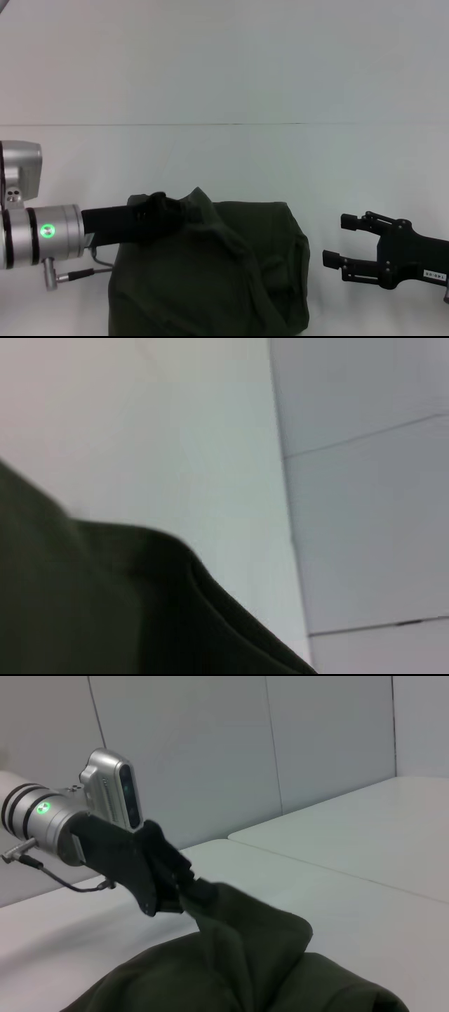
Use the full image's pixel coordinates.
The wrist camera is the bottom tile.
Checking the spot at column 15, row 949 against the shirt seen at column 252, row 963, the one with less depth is the shirt seen at column 252, row 963.
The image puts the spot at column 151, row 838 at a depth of 43.3 cm.
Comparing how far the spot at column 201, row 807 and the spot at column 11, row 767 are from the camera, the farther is the spot at column 201, row 807.
